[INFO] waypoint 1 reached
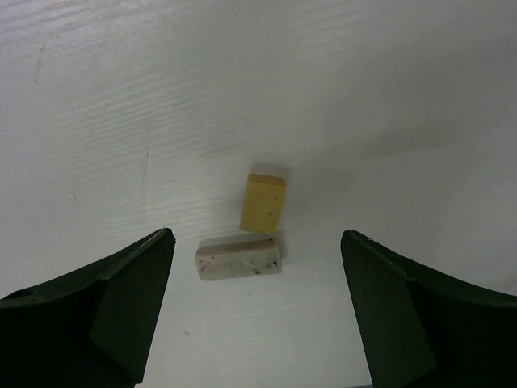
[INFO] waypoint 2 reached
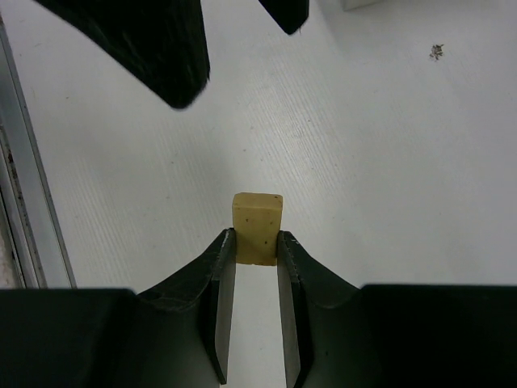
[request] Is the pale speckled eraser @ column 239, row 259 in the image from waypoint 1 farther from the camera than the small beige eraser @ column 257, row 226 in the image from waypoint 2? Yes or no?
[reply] Yes
